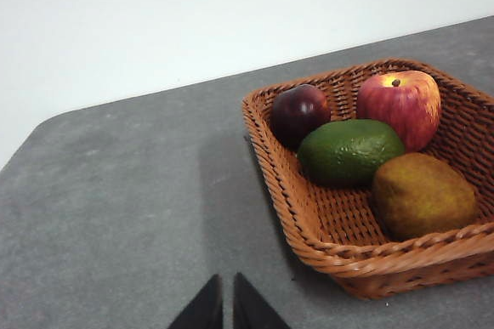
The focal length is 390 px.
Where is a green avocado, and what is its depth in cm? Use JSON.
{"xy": [349, 149], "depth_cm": 30.6}
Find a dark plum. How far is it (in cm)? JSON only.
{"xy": [298, 110], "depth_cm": 37.9}
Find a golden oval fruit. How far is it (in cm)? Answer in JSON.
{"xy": [422, 193], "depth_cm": 24.6}
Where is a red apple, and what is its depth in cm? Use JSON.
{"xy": [400, 104], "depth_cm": 32.5}
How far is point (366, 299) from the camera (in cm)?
24.4
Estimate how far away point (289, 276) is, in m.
0.28
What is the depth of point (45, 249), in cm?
36.4
